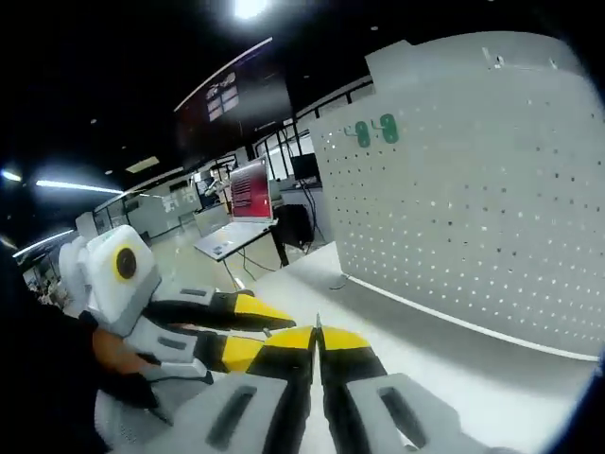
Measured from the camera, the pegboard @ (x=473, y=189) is 18.3 cm away.
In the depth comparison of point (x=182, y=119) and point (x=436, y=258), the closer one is point (x=436, y=258).
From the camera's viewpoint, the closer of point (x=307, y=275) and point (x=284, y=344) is point (x=284, y=344).
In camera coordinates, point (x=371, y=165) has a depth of 30.2 cm.
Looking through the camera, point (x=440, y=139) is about 19.4 cm away.
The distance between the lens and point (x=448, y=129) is 17.8 cm.
